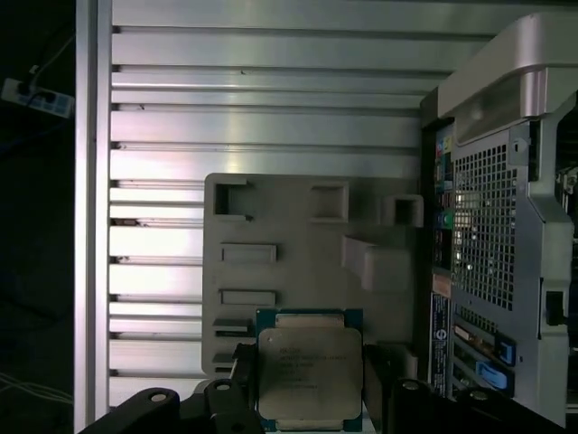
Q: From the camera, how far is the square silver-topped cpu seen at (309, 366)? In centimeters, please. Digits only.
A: 14.1
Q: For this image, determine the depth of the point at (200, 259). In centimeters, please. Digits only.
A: 36.8
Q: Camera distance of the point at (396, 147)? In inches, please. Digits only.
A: 14.4
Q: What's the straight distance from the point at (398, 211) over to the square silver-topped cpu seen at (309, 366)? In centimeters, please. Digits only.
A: 23.8
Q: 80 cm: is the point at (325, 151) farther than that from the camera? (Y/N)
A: N
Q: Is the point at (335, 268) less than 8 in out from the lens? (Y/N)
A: N
